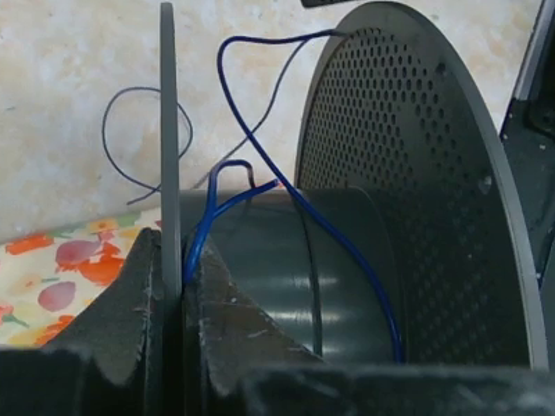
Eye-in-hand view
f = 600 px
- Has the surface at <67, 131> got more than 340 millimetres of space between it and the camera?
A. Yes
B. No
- A. Yes
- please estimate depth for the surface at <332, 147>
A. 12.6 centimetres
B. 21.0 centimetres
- B. 21.0 centimetres
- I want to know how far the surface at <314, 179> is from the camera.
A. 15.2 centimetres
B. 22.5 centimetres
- B. 22.5 centimetres
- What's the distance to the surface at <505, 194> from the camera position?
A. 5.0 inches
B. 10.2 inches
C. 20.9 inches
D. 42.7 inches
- A. 5.0 inches
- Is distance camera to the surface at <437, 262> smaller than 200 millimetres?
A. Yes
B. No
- A. Yes
